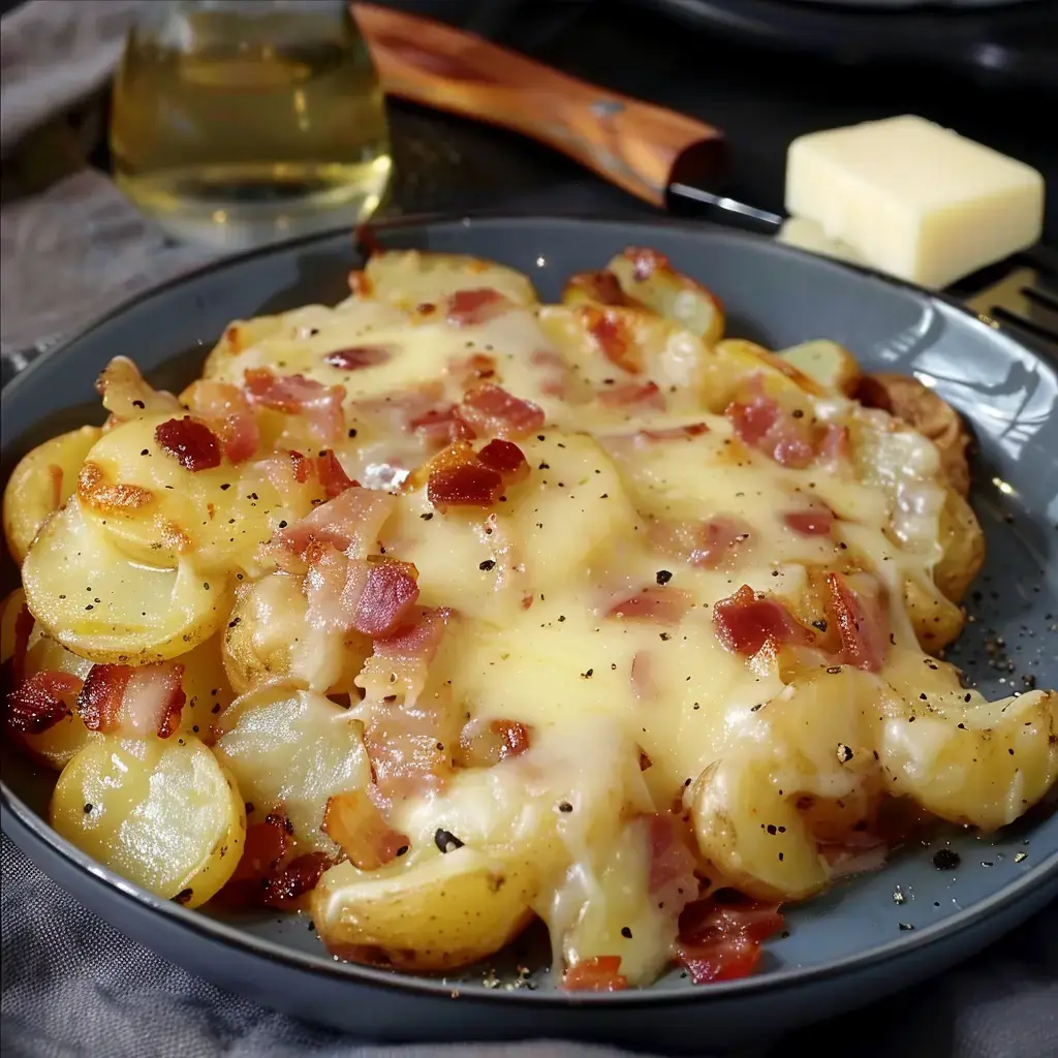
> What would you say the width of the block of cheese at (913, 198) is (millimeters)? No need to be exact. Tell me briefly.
roughly 43mm
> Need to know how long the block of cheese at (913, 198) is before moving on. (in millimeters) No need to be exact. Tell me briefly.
It measures roughly 71mm.
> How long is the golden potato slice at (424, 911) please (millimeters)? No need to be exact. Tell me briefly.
I'd guess 37mm.
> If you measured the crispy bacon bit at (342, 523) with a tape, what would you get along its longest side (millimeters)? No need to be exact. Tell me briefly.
Best guess, 23mm.
